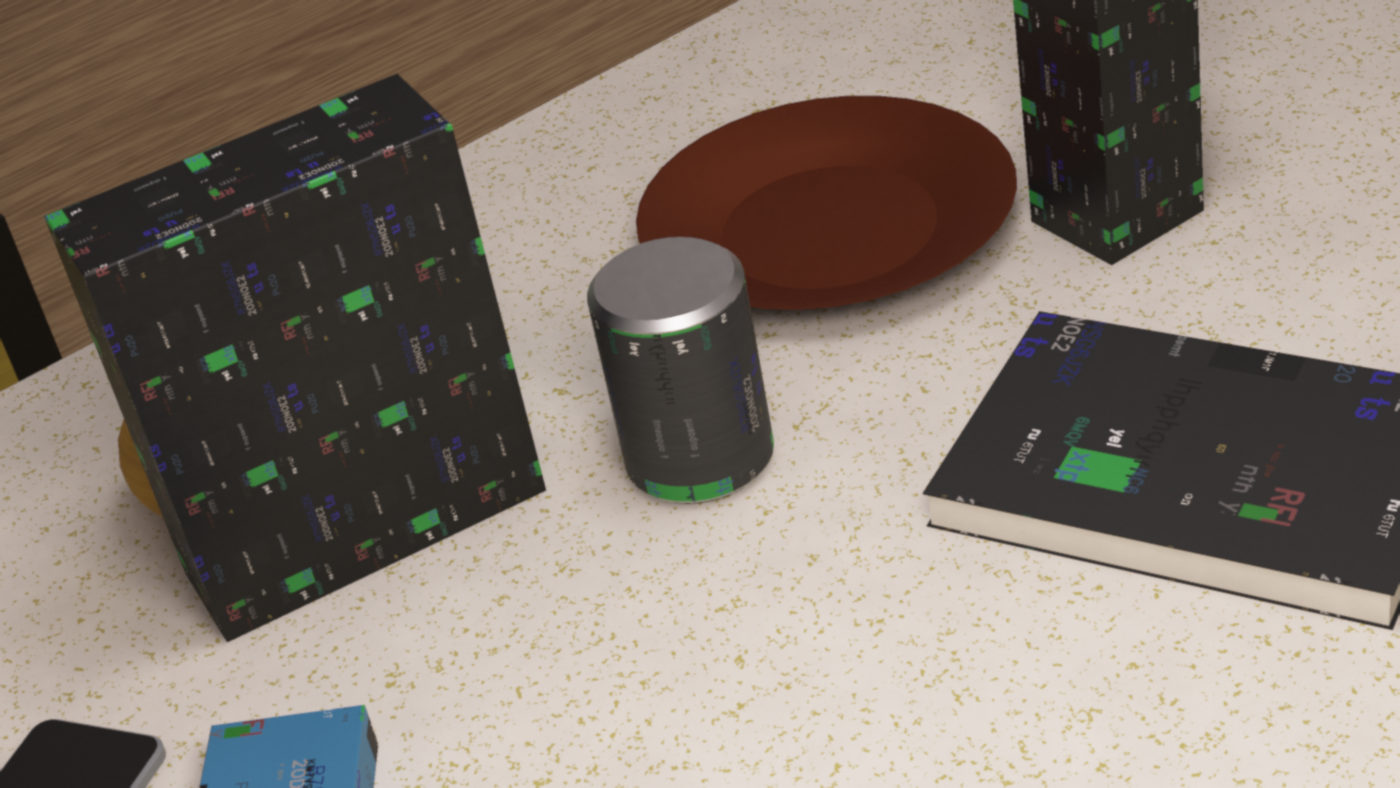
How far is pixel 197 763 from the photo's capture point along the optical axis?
3.327ft

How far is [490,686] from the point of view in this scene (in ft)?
3.358

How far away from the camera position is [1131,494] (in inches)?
40.40

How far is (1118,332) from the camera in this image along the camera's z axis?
1.121 metres

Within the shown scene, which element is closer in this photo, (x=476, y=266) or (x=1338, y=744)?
(x=1338, y=744)

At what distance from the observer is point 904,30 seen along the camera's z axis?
4.694ft

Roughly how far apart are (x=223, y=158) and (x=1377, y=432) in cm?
52.9

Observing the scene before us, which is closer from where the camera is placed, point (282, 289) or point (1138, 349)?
point (282, 289)

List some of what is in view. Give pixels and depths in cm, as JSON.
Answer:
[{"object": "can", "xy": [682, 369], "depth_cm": 104.7}]

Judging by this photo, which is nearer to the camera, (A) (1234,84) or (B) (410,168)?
(B) (410,168)

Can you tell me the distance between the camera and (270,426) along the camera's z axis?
40.45 inches

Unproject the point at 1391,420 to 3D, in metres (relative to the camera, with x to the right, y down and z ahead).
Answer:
(0.313, 0.012, 1.038)

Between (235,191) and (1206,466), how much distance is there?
447 mm

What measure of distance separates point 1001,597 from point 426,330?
0.286 meters

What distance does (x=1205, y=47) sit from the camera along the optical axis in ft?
4.456

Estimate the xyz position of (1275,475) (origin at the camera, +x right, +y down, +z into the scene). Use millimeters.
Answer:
(256, 36, 1021)

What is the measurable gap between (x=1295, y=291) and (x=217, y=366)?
0.537 m

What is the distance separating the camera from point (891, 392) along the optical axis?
114.5 centimetres
